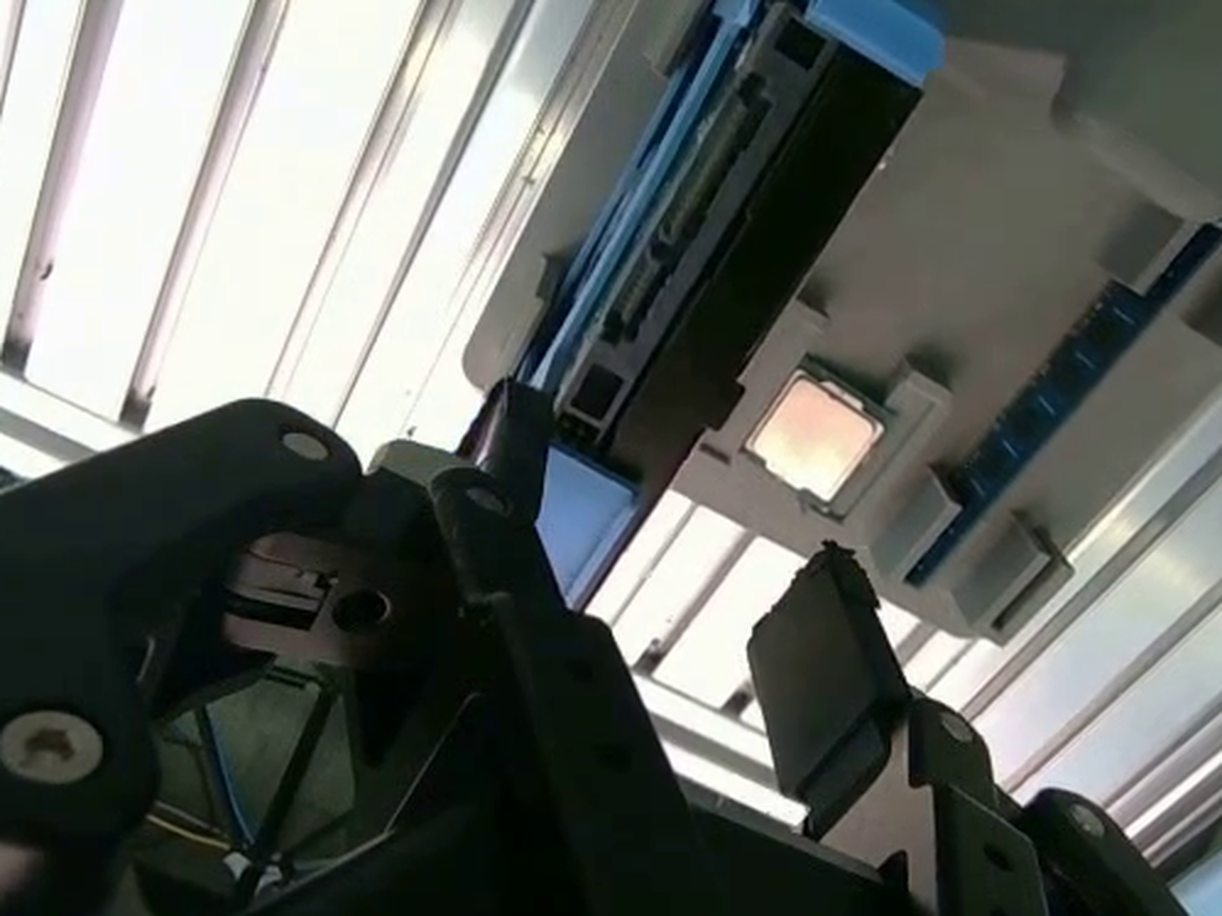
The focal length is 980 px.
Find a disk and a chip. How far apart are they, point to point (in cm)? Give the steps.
Disk: at (772, 202), depth ≈ 13.5 cm
Chip: at (816, 439), depth ≈ 30.1 cm
Difference in the image plane ≈ 4.3 cm
Depth difference = 30.1 − 13.5 = 16.6 cm
Distance = √(difference in the image plane² + depth difference²) = √(4.3² + 16.6²) = 17.1 cm
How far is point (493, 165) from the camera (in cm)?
27.9
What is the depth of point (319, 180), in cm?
28.3
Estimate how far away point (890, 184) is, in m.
0.269
